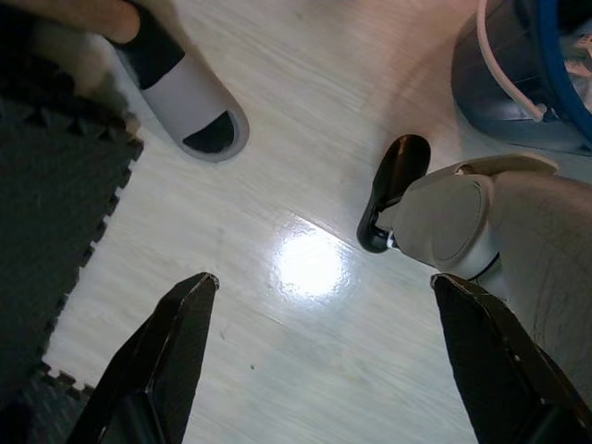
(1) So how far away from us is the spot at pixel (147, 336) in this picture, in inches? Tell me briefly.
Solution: Looking through the camera, the spot at pixel (147, 336) is about 3.1 in away.
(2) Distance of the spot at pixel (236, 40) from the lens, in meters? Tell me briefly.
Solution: Measured from the camera, the spot at pixel (236, 40) is 0.548 m away.
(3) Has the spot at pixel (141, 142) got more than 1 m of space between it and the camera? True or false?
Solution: False
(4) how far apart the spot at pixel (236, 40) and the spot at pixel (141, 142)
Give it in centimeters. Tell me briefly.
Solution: Between the spot at pixel (236, 40) and the spot at pixel (141, 142), the distance is 21.3 cm.
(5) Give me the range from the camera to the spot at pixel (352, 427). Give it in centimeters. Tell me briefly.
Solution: In camera coordinates, the spot at pixel (352, 427) has a depth of 68.3 cm.
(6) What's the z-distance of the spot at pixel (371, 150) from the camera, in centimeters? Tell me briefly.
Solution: From where the picture was taken, the spot at pixel (371, 150) is about 57.9 cm away.
